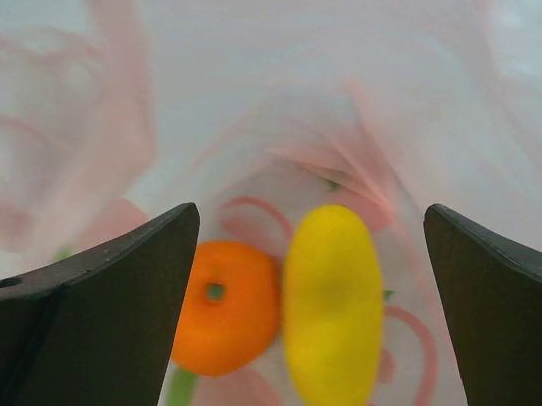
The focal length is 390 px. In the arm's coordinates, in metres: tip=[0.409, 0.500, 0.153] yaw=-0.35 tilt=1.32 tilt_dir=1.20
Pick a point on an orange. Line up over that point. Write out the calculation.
Orange: pixel (230, 316)
Spot straight below the gripper: (302, 271)
Offset right in the image ≈ -0.041 m
Offset up in the image ≈ -0.030 m
Image right, in the arm's axes = (cos(yaw), sin(yaw)) = (cos(-0.35), sin(-0.35)) = (0.939, -0.343)
Image up, in the arm's axes = (-sin(yaw), cos(yaw)) = (0.343, 0.939)
Move = offset right · image right + offset up · image up = -0.041 · (0.939, -0.343) + (-0.030) · (0.343, 0.939) = (-0.049, -0.014) m
Goal = tip + move = (0.409, 0.500) + (-0.049, -0.014) = (0.360, 0.486) m
Length of the move = √((-0.049)² + (-0.014)²) = 0.051 m
Already lined up (within 0.02 m)? 0.051 ≥ 0.02, so no
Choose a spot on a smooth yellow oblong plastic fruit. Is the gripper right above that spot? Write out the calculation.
Smooth yellow oblong plastic fruit: pixel (323, 355)
Spot straight below the gripper: (302, 271)
Offset right in the image ≈ 0.010 m
Offset up in the image ≈ -0.051 m
Image right, in the arm's axes = (cos(yaw), sin(yaw)) = (cos(-0.35), sin(-0.35)) = (0.939, -0.343)
Image up, in the arm's axes = (-sin(yaw), cos(yaw)) = (0.343, 0.939)
Move = offset right · image right + offset up · image up = 0.010 · (0.939, -0.343) + (-0.051) · (0.343, 0.939) = (-0.008, -0.051) m
Goal = tip + move = (0.409, 0.500) + (-0.008, -0.051) = (0.401, 0.449) m
Length of the move = √((-0.008)² + (-0.051)²) = 0.052 m
Lined up (within 0.02 m)? 0.052 ≥ 0.02, so no
